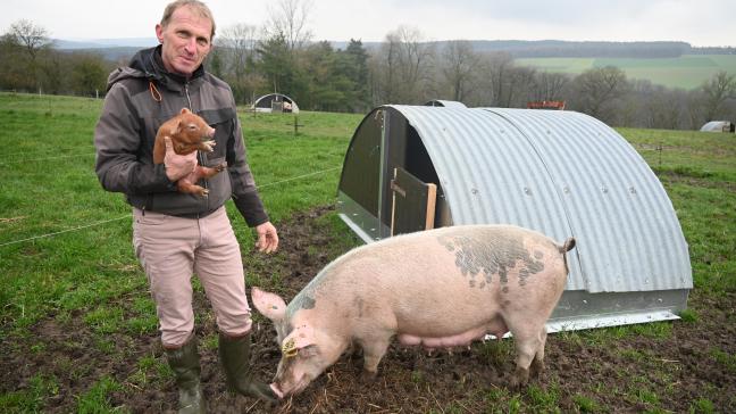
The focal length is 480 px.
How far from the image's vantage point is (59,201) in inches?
340

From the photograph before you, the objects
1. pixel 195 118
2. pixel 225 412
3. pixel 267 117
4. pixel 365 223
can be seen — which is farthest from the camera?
pixel 267 117

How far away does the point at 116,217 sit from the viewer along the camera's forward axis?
26.1ft

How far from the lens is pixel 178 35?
262cm

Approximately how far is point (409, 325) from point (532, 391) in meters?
1.18

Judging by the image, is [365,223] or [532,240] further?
[365,223]

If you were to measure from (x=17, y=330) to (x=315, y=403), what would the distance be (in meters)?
3.12

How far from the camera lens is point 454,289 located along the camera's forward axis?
11.2 feet

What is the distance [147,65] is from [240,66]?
5418cm

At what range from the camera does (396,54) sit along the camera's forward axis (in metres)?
70.4

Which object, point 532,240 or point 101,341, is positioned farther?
point 101,341

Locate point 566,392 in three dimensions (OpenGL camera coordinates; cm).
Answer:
(159, -149, -383)

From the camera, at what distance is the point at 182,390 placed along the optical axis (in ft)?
10.9

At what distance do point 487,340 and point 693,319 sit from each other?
251cm

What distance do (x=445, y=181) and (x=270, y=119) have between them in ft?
72.6

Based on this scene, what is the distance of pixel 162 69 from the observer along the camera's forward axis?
269 cm

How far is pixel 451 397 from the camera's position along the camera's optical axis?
3.69 meters

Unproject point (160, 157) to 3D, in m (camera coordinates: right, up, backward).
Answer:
(-1.10, 0.26, -2.52)

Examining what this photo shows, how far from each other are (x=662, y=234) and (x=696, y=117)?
62.9 meters

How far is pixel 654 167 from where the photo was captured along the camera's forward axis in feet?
49.7

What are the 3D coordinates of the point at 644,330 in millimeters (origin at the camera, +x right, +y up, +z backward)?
(2818, -1256, -4852)

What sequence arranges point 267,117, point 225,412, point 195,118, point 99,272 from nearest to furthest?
point 195,118, point 225,412, point 99,272, point 267,117

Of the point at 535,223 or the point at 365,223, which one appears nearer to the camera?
the point at 535,223
